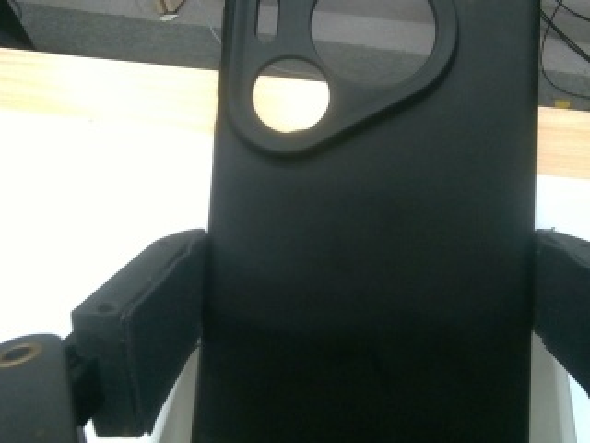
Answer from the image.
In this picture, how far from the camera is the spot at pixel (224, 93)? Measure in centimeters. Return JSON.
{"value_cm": 9.2}
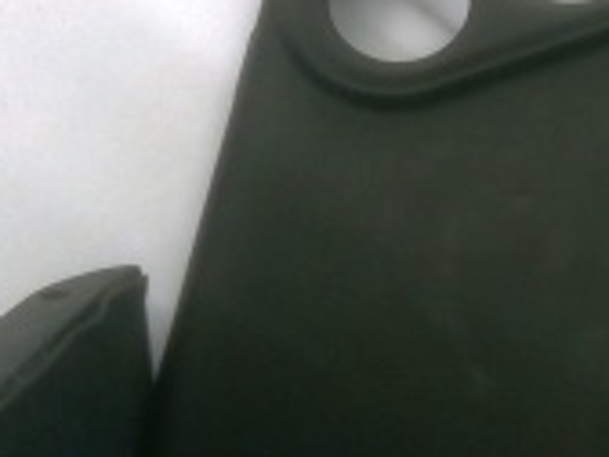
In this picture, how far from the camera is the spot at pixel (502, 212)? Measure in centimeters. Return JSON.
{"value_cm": 8.4}
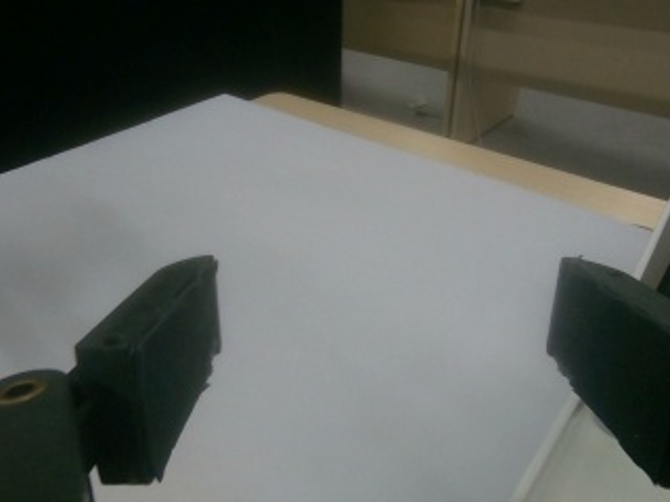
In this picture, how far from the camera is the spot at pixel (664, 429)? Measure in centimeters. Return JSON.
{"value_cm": 6.6}
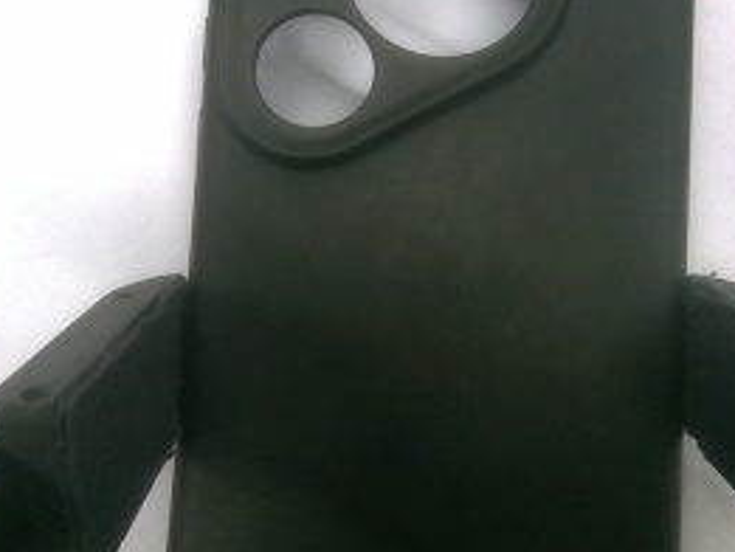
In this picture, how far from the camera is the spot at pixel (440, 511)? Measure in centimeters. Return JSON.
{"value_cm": 8.6}
